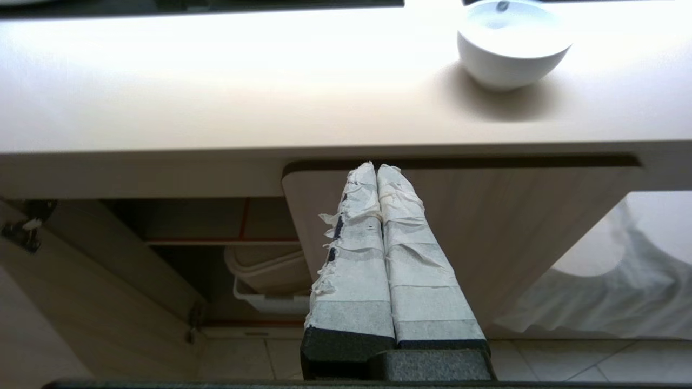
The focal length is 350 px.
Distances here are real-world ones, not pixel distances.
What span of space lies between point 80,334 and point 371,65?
0.665 meters

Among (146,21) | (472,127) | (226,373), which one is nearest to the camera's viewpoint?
(472,127)

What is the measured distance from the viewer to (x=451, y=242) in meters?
0.512

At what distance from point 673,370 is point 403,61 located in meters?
1.253

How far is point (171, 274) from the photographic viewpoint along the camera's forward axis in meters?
0.889

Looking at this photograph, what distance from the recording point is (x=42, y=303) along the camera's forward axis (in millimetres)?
538

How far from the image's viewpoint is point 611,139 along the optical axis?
344 mm

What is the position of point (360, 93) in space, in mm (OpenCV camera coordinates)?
(15, -118, 398)

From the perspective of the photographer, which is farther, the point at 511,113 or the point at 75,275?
the point at 75,275

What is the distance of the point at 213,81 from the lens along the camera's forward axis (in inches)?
16.44

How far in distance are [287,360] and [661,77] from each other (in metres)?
1.077

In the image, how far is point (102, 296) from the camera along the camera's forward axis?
0.656 m

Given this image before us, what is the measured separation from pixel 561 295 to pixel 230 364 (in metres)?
0.931

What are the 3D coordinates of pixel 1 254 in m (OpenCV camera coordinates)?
(-0.475, 0.077, 0.479)

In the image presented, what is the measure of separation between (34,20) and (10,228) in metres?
0.306

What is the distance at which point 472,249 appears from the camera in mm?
533

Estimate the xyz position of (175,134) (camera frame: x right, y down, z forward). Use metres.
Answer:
(-0.179, -0.067, 0.367)

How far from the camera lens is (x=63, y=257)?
0.569 m

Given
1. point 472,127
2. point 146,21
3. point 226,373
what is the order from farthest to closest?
1. point 226,373
2. point 146,21
3. point 472,127

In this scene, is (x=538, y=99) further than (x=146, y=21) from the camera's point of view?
No

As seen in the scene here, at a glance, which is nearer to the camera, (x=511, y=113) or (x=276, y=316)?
(x=511, y=113)

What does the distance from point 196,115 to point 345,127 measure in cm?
16.5

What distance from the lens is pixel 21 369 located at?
1.677 ft
